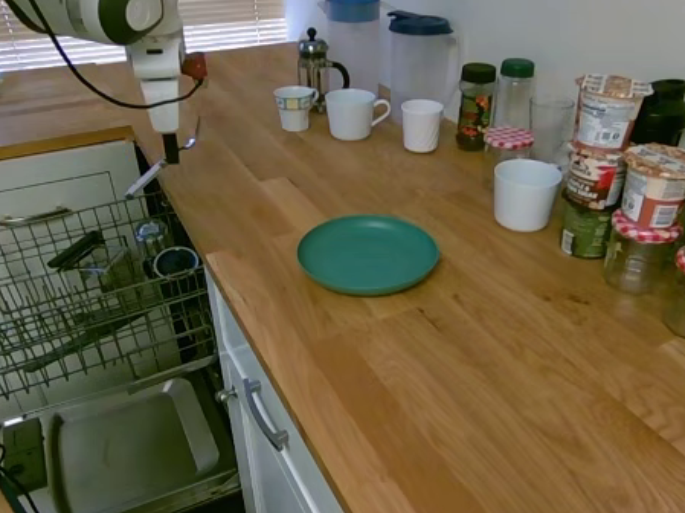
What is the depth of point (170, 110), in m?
0.851
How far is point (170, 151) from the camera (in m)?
0.984
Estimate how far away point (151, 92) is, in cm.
83.3
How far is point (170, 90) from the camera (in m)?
0.839
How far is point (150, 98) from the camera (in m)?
0.836
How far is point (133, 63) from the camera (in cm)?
82.2
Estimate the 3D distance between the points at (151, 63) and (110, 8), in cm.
10.5
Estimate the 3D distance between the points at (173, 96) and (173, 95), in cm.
0.2
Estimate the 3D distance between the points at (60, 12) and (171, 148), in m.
0.277
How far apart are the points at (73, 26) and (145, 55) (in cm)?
10.2
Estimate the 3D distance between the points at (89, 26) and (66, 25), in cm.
3.8
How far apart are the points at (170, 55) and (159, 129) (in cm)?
10.4
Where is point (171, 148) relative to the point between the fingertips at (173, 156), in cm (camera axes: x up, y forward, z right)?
0.8, -2.3, 0.5
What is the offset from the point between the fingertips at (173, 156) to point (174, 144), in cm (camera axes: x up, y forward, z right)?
1.5, -2.8, 1.2
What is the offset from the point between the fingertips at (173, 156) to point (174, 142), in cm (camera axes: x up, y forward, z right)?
1.7, -3.1, 1.3
